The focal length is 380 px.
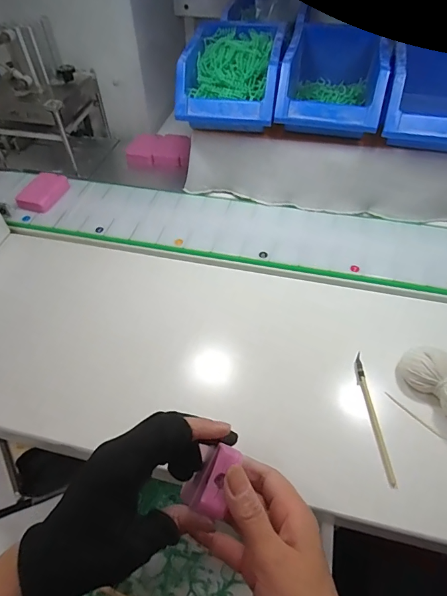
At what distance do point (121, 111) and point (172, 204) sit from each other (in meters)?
0.26

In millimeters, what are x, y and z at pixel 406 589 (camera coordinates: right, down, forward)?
(229, 365, 482)

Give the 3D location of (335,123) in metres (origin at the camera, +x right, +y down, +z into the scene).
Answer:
(0.135, -0.211, 0.465)

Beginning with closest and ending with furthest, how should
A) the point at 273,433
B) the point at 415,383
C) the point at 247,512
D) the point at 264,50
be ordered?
the point at 247,512 < the point at 415,383 < the point at 264,50 < the point at 273,433

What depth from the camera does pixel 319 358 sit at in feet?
2.46

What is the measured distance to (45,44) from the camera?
0.57 meters

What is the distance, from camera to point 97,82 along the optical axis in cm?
64.8

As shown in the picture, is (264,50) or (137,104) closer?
(264,50)

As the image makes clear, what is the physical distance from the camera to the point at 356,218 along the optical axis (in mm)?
542

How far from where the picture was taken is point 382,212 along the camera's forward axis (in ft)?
1.81

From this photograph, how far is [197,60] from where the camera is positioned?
51.2 cm

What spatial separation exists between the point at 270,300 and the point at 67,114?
0.47m

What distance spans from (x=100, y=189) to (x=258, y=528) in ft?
1.73

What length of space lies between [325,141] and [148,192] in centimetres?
26.7

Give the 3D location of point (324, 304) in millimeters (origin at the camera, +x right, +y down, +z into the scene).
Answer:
(195, 12, 741)

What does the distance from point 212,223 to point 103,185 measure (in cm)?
20.5

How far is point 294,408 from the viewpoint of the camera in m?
0.76

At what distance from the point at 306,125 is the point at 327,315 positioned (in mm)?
374

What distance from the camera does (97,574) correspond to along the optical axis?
0.22 metres

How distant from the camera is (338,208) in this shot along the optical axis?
553 millimetres

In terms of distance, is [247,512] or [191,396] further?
[191,396]

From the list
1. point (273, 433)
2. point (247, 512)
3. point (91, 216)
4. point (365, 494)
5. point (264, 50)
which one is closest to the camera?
point (247, 512)
